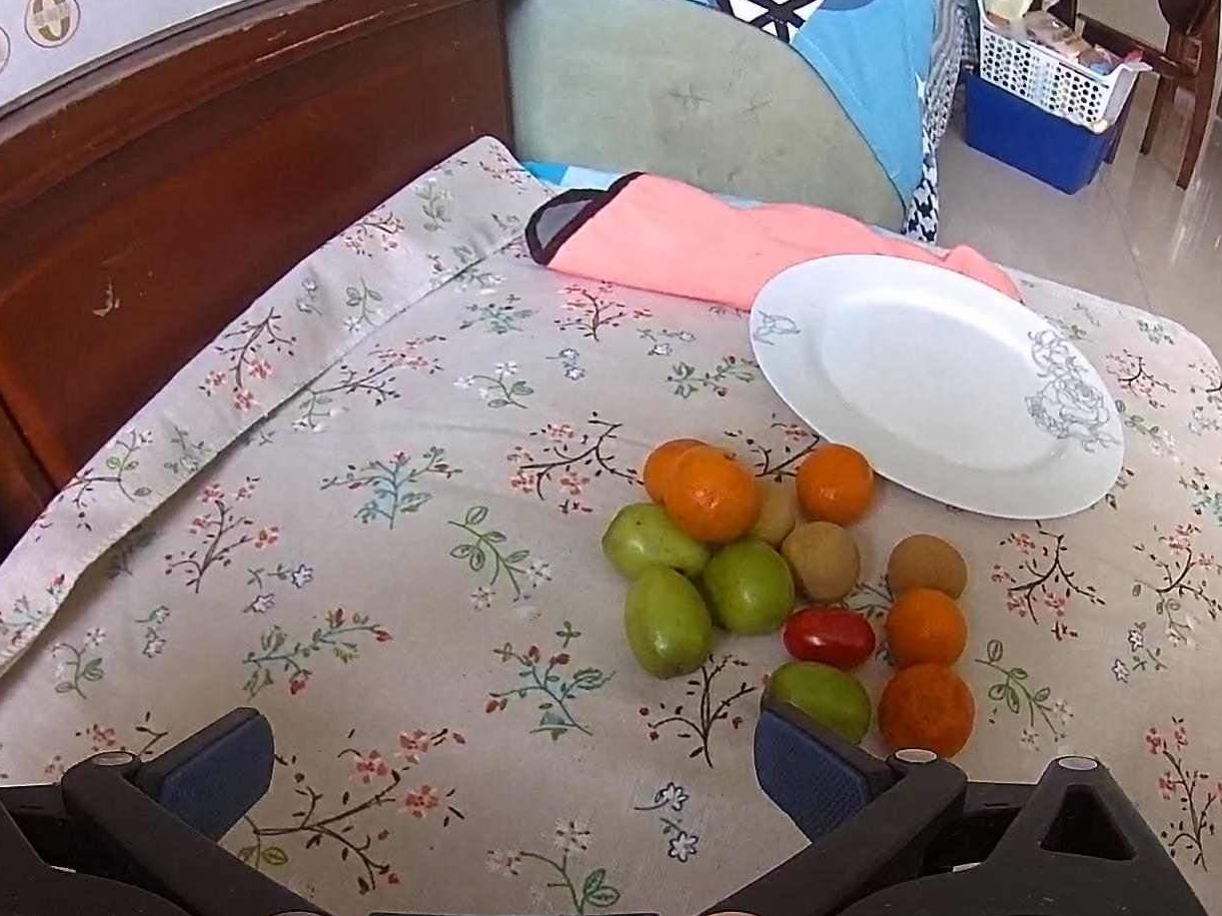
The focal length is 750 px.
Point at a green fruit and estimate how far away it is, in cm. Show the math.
Pixel: (667, 620)
Endpoints: (641, 574), (690, 671)
Size in the image = √((690 − 641)² + (671 − 574)²) = 109 px
Physical size ≈ 3.5 cm
Depth = focal length × physical size ÷ size in the image = 750 × 3.5 ÷ 109 = 24.1 cm
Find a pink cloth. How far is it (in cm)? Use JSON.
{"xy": [667, 237], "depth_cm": 39.0}
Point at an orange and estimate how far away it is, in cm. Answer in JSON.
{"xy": [923, 710], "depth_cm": 19.6}
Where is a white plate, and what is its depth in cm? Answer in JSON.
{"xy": [912, 364], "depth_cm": 33.2}
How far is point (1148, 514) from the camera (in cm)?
26.6
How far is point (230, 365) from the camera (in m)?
0.331
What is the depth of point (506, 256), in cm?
44.2
